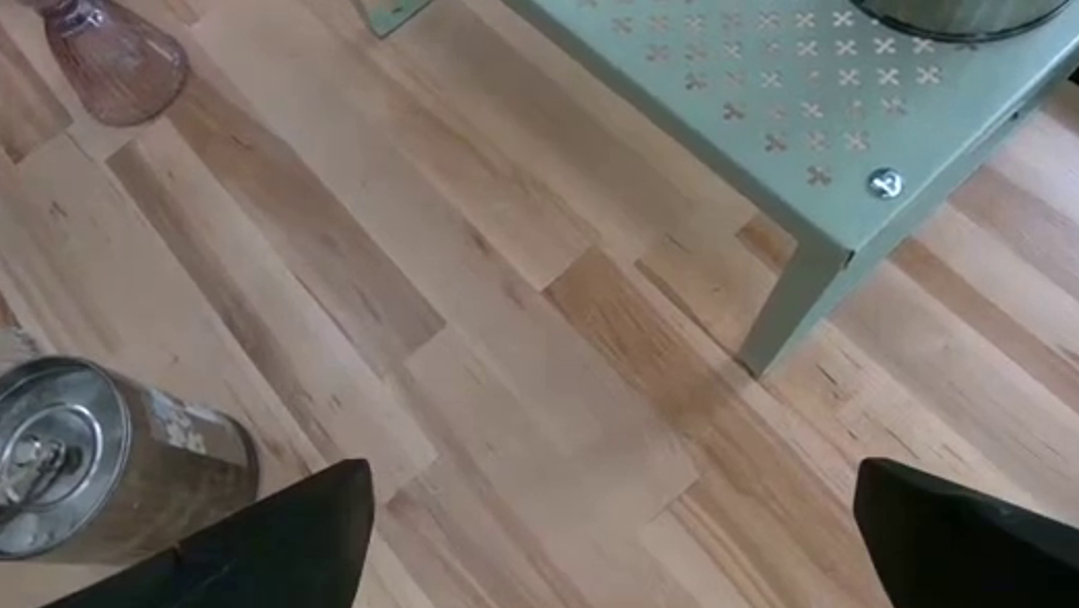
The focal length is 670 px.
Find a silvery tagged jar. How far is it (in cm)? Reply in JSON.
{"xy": [127, 462], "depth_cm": 24.2}
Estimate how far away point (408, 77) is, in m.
0.39
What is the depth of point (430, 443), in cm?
32.1
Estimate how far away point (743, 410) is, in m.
0.31
